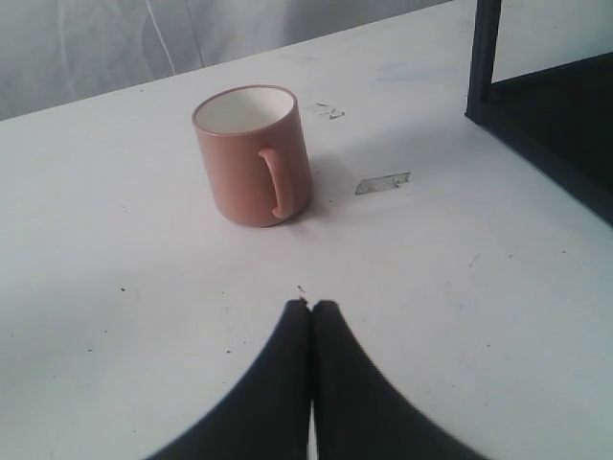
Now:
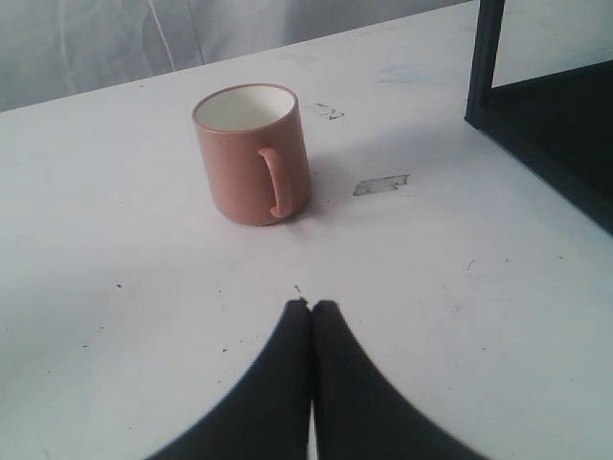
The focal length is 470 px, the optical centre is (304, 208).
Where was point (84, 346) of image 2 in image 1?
[90, 351]
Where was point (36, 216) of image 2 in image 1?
[40, 222]
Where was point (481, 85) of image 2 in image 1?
[481, 80]
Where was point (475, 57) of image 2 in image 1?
[474, 52]
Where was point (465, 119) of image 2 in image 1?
[466, 115]
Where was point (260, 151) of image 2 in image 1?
[260, 153]
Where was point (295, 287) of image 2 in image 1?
[298, 287]
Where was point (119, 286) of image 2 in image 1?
[122, 289]
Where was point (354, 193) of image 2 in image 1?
[356, 192]
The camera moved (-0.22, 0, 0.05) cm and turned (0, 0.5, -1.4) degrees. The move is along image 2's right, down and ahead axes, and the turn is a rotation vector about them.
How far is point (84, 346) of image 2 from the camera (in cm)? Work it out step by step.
Same point in image 1: (90, 351)
Lens distortion: small
Without the rotation = (90, 351) rotated by (0, -0.5, 1.4) degrees = (82, 346)
Shift in x = 82 - 84 = -2 px, too small to triangulate
Depth by eye ≈ 30.0 cm
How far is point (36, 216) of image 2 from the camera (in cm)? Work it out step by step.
Same point in image 1: (40, 222)
Lens distortion: small
Without the rotation = (40, 222) rotated by (0, -0.5, 1.4) degrees = (34, 216)
Shift in x = 34 - 36 = -2 px, too small to triangulate
Depth by eye ≈ 42.4 cm
